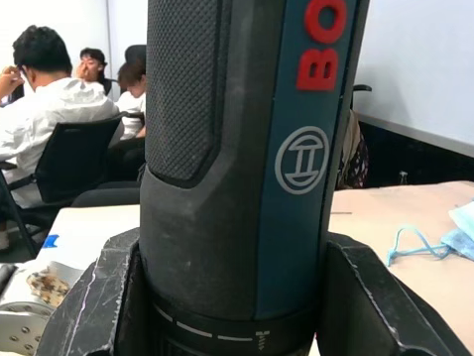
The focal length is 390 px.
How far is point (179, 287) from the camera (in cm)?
7.1
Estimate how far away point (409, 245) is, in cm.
53.0
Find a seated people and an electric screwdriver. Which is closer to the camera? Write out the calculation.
Seated people: at (13, 133), depth ≈ 138.6 cm
Electric screwdriver: at (253, 53), depth ≈ 5.7 cm
Depths: 5.7 < 138.6
Answer: electric screwdriver
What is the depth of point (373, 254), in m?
0.076
